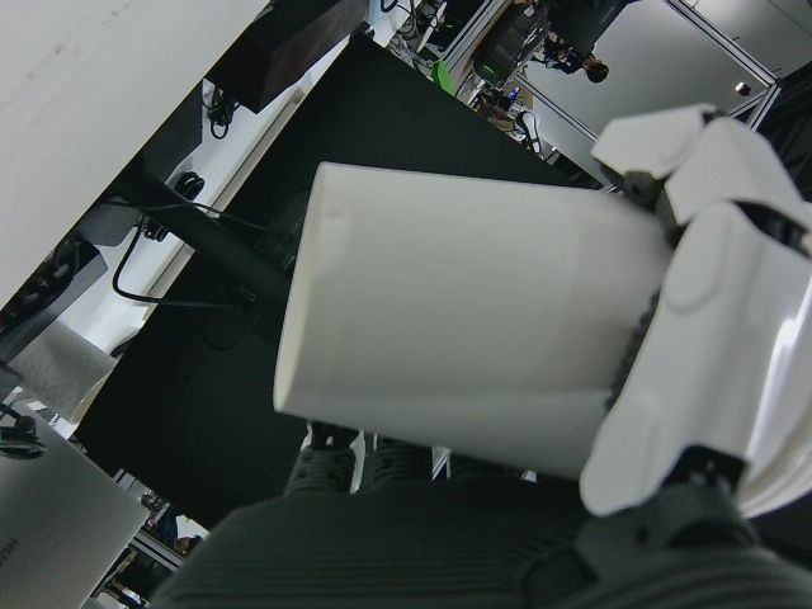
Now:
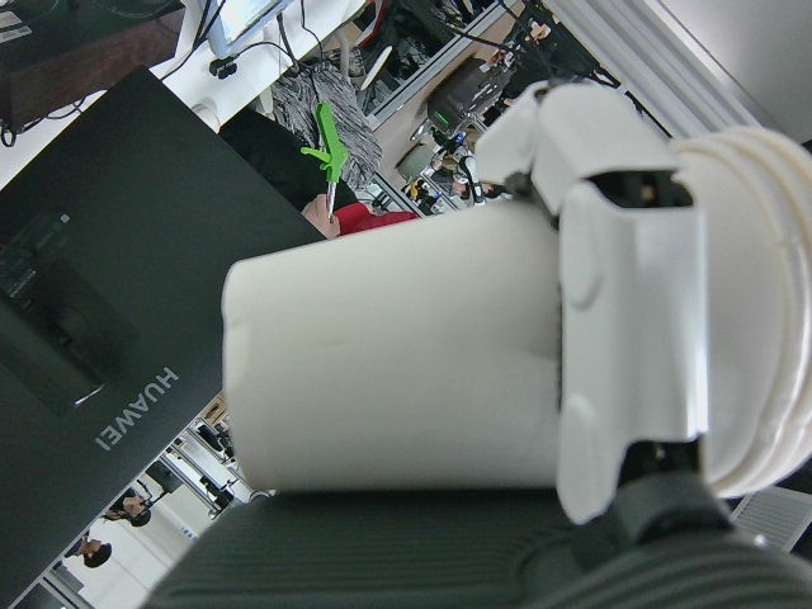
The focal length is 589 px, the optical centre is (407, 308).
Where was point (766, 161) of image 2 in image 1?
out of view
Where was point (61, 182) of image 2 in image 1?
[303, 163]
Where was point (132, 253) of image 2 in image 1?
hidden
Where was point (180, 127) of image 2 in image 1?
[411, 90]
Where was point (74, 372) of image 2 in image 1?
hidden
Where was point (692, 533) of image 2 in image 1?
on the gripper
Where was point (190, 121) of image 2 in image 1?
[419, 82]
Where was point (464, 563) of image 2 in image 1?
on the gripper
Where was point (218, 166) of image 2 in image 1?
[456, 125]
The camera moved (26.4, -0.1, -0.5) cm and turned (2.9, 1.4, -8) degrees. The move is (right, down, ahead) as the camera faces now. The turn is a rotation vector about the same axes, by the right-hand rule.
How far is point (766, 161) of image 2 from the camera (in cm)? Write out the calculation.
Match in image 1: out of view, so can't triangulate
Depth ~ 10.7 cm
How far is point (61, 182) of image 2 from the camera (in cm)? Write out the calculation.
Match in image 1: (303, 163)
Lens distortion: small
Without the rotation = (303, 163) rotated by (-2.9, -1.4, 8) degrees = (308, 180)
Parallax in x = 308 - 61 = 247 px
Pixels from centre = 308 - 407 = -99 px
Depth = (focal length * move right - pixels from centre * move ahead) / parallax = (589 * 26.4 - (-99) * (-0.5)) / 247 = (15549.6 - 49.5) / 247 = 15500.1 / 247 = 62.8 cm
